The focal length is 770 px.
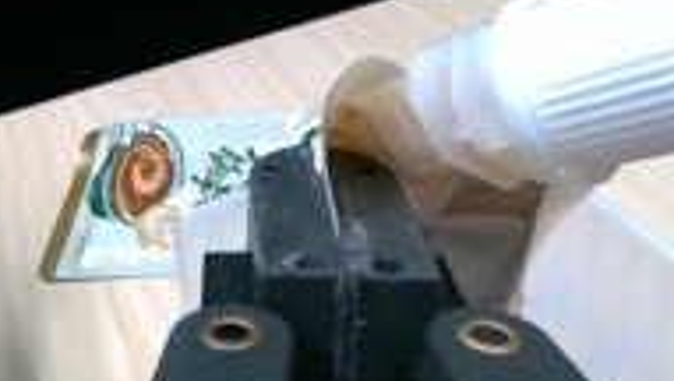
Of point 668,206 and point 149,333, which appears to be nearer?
point 149,333

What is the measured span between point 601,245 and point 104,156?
272 millimetres

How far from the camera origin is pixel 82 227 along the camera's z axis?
38.9 cm

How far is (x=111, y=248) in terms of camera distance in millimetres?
377

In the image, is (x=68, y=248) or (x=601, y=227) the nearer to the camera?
(x=601, y=227)

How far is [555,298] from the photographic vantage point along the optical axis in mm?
273

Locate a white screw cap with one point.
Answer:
[619,75]

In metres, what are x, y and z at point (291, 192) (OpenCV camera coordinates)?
(-0.006, 0.000, 0.094)

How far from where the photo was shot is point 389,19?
0.563 m

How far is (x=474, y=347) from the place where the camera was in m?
0.071

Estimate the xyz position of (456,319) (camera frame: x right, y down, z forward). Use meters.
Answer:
(0.011, 0.012, 0.075)

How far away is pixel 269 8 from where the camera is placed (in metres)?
1.102

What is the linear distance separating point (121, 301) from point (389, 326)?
301 millimetres

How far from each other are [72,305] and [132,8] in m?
0.739

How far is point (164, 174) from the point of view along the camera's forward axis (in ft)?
1.340

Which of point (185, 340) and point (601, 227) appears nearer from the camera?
point (185, 340)

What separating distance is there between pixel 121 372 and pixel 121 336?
0.065ft

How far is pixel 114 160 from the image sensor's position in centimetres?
41.5
